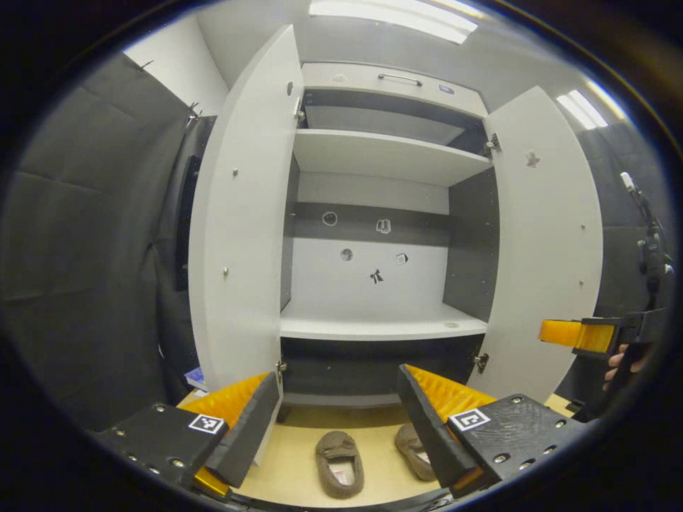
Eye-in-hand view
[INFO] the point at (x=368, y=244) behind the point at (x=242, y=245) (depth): 400 mm
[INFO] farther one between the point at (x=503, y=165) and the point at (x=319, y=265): The point at (x=319, y=265)
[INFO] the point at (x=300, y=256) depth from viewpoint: 600 mm
